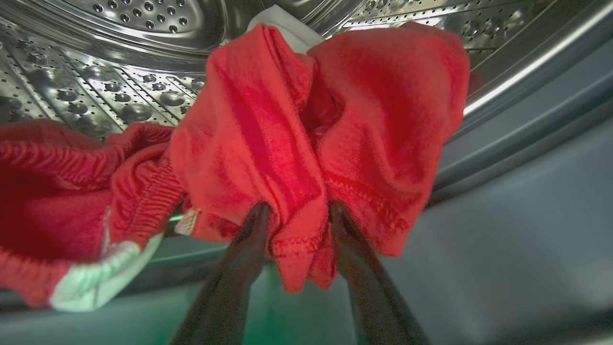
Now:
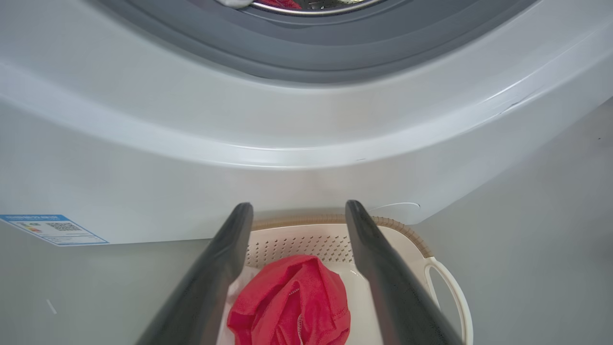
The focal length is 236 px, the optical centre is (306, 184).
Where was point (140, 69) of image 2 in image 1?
out of view
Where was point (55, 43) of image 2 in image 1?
out of view
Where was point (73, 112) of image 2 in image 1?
out of view
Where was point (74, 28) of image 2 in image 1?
out of view
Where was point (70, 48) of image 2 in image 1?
out of view
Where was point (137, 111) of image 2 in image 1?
out of view
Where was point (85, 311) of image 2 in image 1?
out of view
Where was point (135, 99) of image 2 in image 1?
out of view
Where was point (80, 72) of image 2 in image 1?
out of view
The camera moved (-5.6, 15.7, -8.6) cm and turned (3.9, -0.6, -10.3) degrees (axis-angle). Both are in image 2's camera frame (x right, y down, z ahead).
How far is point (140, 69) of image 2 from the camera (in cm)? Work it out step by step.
Same point in image 1: out of view, so can't triangulate
Estimated depth: about 16.7 cm
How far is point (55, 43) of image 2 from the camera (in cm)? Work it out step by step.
Same point in image 1: out of view, so can't triangulate
Estimated depth: about 14.1 cm
